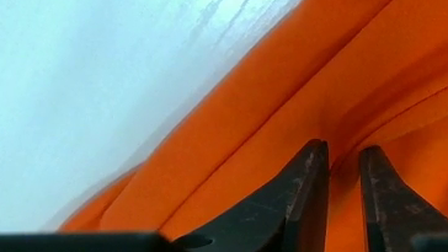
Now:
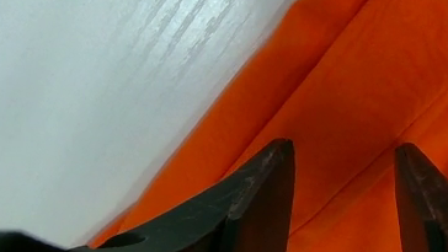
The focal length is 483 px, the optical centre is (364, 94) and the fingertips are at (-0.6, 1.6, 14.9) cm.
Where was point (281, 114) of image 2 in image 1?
[301, 94]
